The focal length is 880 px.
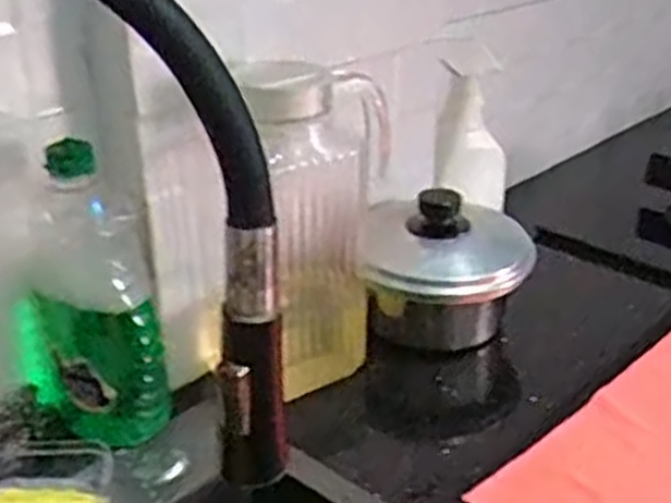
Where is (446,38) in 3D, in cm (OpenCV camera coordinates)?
(10.9, -21.0, 85.7)

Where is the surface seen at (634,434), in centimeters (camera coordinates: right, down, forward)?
(23.0, 14.1, 65.9)

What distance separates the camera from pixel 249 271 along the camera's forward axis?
1.279 feet

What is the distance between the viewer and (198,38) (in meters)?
0.360

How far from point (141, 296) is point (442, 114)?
39.6cm

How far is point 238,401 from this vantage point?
1.344 ft

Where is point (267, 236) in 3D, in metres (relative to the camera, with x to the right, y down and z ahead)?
(-0.029, -0.006, 0.386)

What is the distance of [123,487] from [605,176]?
918 mm

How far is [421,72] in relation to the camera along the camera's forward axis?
85.1 centimetres

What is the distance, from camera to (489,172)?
0.922 meters

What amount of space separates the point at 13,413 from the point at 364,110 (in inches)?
13.52

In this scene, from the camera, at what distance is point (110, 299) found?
2.070ft

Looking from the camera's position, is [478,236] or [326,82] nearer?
[326,82]

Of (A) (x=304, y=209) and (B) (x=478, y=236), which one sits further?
(B) (x=478, y=236)

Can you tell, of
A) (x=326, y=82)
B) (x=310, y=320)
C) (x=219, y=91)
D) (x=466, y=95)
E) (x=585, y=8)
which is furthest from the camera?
(x=585, y=8)

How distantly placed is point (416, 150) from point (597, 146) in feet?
1.688

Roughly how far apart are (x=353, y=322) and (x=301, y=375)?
6.0cm

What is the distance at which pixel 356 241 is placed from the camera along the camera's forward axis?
2.270ft

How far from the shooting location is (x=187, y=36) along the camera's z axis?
35.8 centimetres

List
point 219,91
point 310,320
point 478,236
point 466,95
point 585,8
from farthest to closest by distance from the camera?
point 585,8 → point 466,95 → point 478,236 → point 310,320 → point 219,91

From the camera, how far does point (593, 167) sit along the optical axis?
1304 mm

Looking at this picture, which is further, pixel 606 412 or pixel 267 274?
pixel 606 412

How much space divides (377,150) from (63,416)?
31.4 cm
